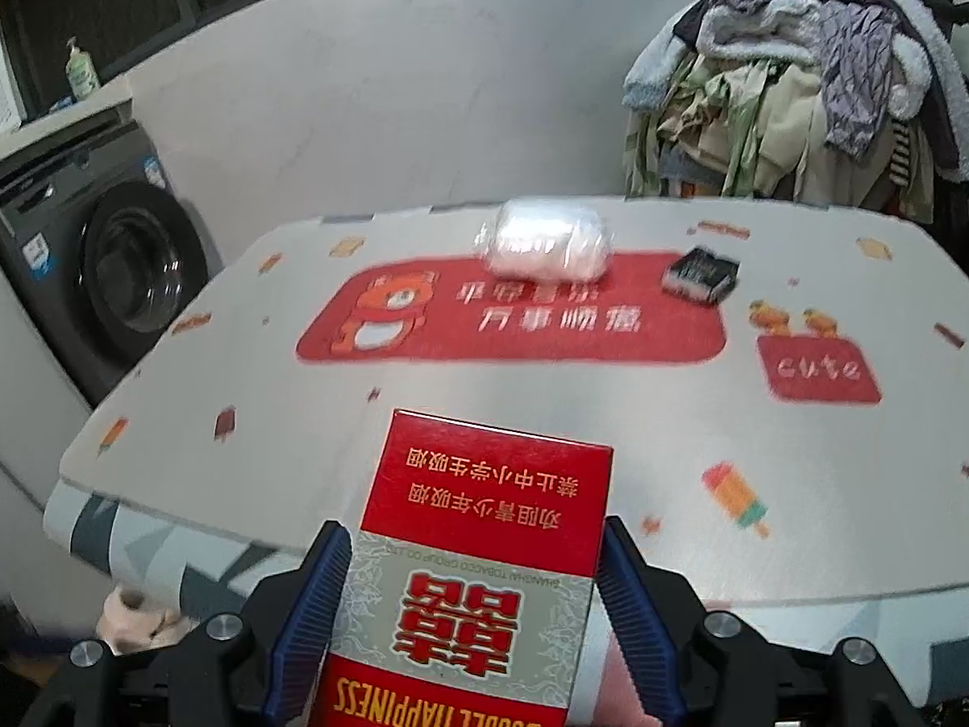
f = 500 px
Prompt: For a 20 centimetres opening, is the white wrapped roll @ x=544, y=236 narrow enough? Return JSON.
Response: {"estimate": true}

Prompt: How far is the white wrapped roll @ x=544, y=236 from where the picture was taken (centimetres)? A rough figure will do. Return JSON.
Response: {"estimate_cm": 40}

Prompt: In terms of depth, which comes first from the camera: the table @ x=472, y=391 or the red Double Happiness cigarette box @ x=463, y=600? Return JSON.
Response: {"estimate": "red Double Happiness cigarette box"}

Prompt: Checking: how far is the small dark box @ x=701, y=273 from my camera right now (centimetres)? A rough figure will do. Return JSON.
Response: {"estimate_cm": 38}

